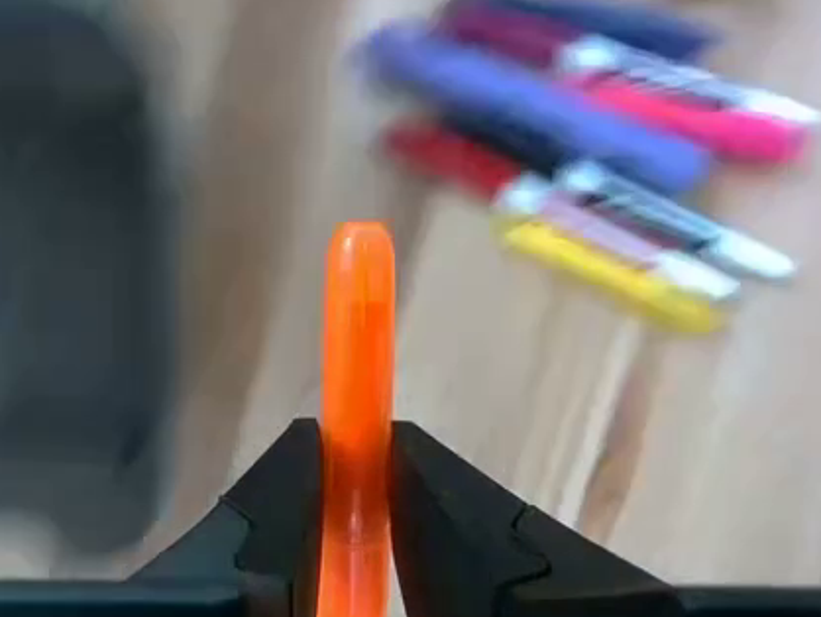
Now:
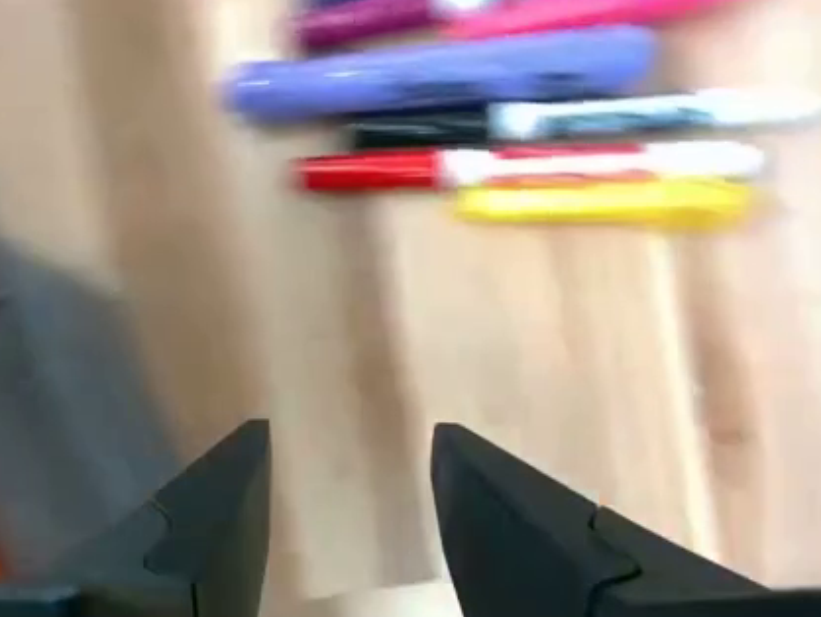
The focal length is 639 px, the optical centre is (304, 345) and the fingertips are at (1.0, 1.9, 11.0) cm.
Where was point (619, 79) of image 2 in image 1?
[674, 184]
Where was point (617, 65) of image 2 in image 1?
[679, 173]
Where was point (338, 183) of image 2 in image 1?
[416, 158]
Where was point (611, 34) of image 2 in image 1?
[688, 146]
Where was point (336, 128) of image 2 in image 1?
[436, 111]
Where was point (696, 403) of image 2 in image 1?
[593, 459]
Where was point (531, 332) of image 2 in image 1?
[505, 349]
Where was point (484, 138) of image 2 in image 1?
[551, 177]
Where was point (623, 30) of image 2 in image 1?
[697, 148]
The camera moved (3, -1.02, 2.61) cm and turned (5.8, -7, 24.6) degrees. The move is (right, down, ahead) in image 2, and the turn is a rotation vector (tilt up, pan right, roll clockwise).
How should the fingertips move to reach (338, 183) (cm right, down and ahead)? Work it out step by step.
Match in image 1: (416, 158)
Lens distortion: small
Without the rotation = (416, 158) rotated by (-5.8, 7, -24.6) degrees = (417, 176)
Parallax in x = 417 - 338 = 79 px
Pixels from centre = 417 - 304 = 113 px
Depth = (focal length × move right - pixels from centre × move ahead) / parallax = (639 × 3 - 113 × 2.61) / 79 = (1917 - 294.93) / 79 = 1622.07 / 79 = 20.5 cm
Right of the camera = (x - centre x) × depth / focal length = (338 - 304) × 20.5 / 639 = 1.1 cm
Down from the camera = (y - centre y) × depth / focal length = (183 - 345) × 20.5 / 639 = -5.2 cm
Offset = (right, down, depth) - fingertips = (1.1, -5.2, 20.5) - (1.0, 1.9, 11.0) = (0.1, -7.1, 9.5) cm
Between the fingers? no
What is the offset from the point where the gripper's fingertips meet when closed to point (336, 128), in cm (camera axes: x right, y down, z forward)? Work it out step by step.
Match in image 1: (436, 111)
Lens distortion: small
Without the rotation = (436, 111) rotated by (-5.8, 7, -24.6) degrees = (415, 127)
Parallax in x = 415 - 336 = 79 px
Pixels from centre = 415 - 304 = 111 px
Depth = (focal length × move right - pixels from centre × move ahead) / parallax = (639 × 3 - 111 × 2.61) / 79 = (1917 - 289.71) / 79 = 1627.29 / 79 = 20.6 cm
Right of the camera = (x - centre x) × depth / focal length = (336 - 304) × 20.6 / 639 = 1.0 cm
Down from the camera = (y - centre y) × depth / focal length = (128 - 345) × 20.6 / 639 = -7.0 cm
Offset = (right, down, depth) - fingertips = (1.0, -7.0, 20.6) - (1.0, 1.9, 11.0) = (0.0, -8.9, 9.6) cm
Between the fingers? no
